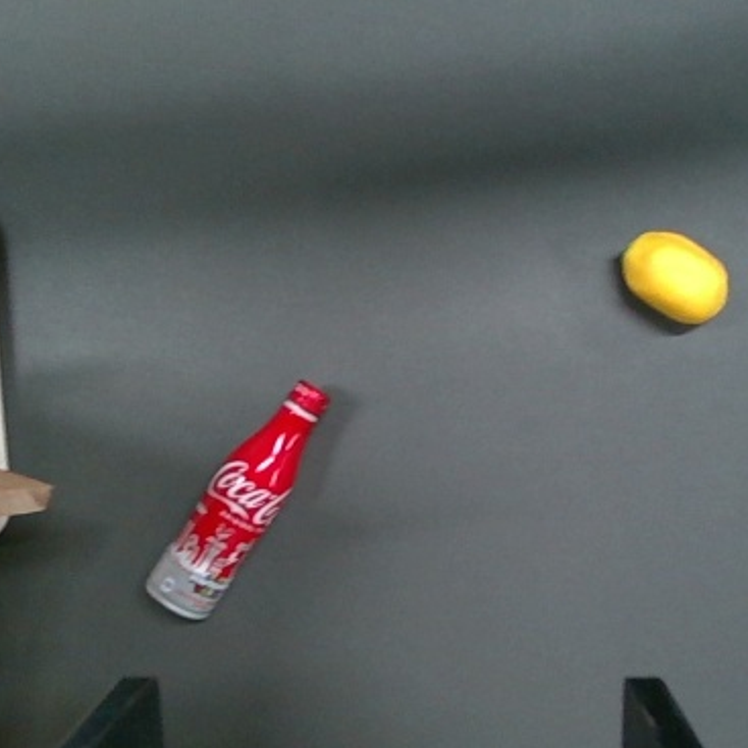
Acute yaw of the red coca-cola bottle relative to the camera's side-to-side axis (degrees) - 56°
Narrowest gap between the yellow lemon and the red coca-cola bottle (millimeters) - 232 mm
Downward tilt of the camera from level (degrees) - 85°
